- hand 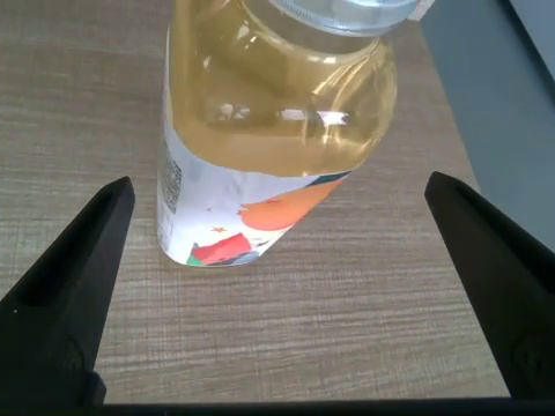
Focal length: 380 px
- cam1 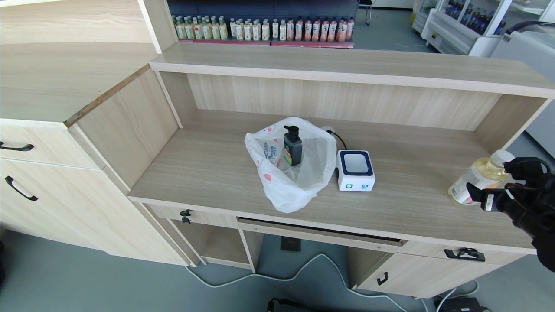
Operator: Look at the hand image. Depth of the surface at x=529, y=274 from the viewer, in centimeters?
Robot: About 8.4 cm from the camera.
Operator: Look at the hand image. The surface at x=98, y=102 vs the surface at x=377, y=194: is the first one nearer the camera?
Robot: yep
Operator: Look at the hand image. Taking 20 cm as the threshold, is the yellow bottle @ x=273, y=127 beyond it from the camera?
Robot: nope
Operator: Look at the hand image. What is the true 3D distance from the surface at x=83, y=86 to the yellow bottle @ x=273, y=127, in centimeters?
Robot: Looks like 19.1 cm.
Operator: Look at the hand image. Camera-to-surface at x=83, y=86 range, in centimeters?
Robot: About 22.7 cm from the camera.
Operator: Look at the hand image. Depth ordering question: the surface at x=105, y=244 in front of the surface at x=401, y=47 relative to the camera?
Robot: yep
